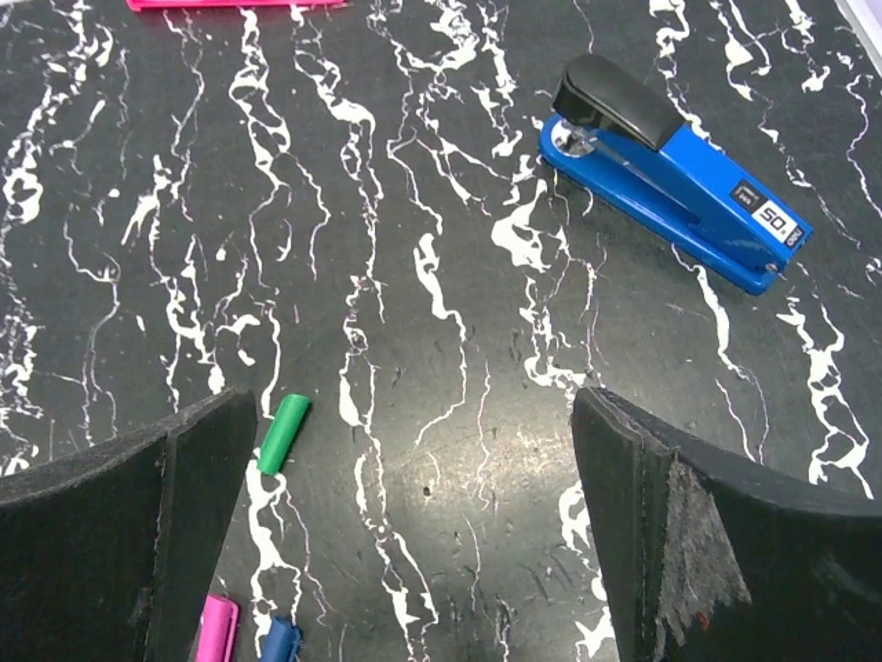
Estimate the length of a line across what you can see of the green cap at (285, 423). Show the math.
True size ≈ 4.1 cm
Edges: (263, 472), (299, 395)
Size in the image = √((299 − 263)² + (472 − 395)²) = 85 px
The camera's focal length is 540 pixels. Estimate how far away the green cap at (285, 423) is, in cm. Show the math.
Depth = focal length × true size / size in the image = 540 × 4.1 / 85 = 26.0 cm
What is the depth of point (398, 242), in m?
0.310
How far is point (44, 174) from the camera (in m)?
0.349
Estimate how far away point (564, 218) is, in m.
0.306
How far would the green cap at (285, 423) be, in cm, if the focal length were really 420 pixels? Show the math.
Depth = focal length × true size / size in the image = 420 × 4.1 / 85 = 20.3 cm
